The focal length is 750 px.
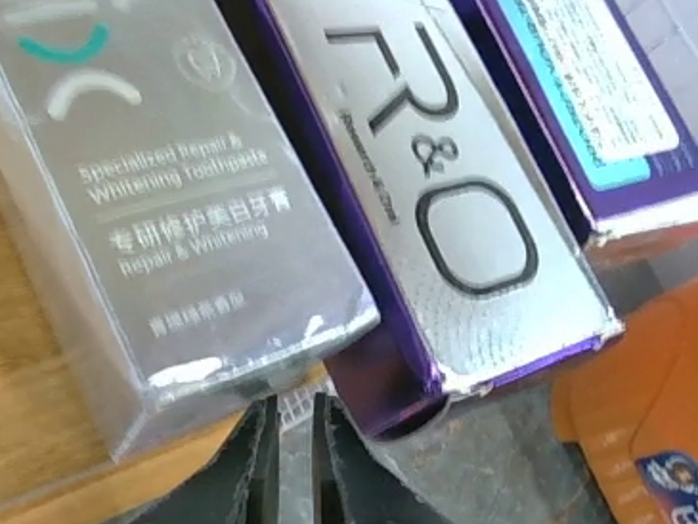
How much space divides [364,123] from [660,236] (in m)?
0.08

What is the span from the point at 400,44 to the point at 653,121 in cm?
6.8

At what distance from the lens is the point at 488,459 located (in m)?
0.49

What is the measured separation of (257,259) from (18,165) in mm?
42

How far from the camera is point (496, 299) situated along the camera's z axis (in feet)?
0.46

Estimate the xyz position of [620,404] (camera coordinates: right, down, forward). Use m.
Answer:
(0.168, 0.089, 0.468)

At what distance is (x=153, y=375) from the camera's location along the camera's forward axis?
0.349 feet

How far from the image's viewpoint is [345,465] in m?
0.10

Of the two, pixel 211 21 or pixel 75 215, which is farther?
pixel 211 21

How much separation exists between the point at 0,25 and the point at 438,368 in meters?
0.09

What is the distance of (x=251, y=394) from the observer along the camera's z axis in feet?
0.42

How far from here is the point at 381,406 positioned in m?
0.14

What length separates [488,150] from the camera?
0.508 feet

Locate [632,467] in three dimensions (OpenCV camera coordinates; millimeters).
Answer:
(176, 128, 467)

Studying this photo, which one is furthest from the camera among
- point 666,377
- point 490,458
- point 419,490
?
point 490,458

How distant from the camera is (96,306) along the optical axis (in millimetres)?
109

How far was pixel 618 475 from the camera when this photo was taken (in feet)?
1.57

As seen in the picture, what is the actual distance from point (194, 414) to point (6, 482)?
3.5cm

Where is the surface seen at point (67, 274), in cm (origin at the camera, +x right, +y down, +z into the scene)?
(-4.4, 0.2, 11.5)

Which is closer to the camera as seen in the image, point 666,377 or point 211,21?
point 211,21

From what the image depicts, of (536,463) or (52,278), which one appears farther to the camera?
(536,463)

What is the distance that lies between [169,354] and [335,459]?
0.095ft

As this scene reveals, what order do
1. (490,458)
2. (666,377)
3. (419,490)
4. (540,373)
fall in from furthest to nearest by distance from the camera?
(490,458), (666,377), (540,373), (419,490)
